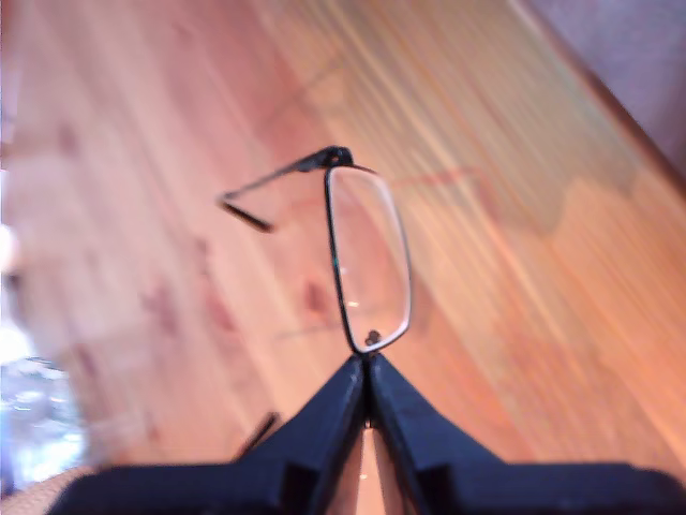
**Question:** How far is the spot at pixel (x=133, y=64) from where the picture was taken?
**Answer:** Approx. 12.8 inches.

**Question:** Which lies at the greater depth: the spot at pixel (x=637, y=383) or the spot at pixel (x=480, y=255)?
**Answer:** The spot at pixel (x=480, y=255).

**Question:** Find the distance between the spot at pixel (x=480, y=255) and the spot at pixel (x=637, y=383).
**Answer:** Approx. 2.4 inches.

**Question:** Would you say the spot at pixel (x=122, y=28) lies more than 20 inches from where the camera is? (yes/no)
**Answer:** No.

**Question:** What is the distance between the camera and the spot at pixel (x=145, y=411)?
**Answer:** Approx. 17.2 inches.

